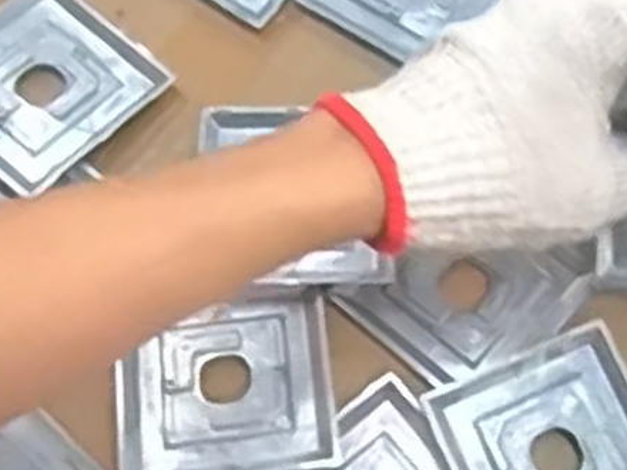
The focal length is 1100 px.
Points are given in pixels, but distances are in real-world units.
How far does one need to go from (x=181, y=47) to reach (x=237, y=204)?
8.05 inches

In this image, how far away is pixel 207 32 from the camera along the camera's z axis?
53.9 cm

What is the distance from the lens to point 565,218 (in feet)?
1.24

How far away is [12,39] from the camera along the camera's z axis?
1.765ft

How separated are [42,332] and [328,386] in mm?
159

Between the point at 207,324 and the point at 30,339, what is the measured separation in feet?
0.51

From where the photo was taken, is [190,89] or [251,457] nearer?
[251,457]

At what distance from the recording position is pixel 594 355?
0.47 metres

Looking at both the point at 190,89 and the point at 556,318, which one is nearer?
the point at 556,318

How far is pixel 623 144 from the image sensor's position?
0.39 meters

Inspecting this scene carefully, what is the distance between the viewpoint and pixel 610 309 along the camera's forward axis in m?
0.48

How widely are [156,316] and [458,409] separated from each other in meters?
0.15

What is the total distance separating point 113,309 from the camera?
0.35m

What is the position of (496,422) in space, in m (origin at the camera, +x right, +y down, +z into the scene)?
(0.077, 0.079, 0.457)

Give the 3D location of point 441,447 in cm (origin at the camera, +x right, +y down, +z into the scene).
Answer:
(5.4, 8.9, 45.6)

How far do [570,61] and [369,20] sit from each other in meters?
0.19

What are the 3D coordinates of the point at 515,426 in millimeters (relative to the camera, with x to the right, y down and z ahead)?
(85, 81, 457)

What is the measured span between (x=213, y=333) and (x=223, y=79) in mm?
126

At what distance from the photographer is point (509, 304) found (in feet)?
1.59

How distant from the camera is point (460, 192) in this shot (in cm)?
37.5
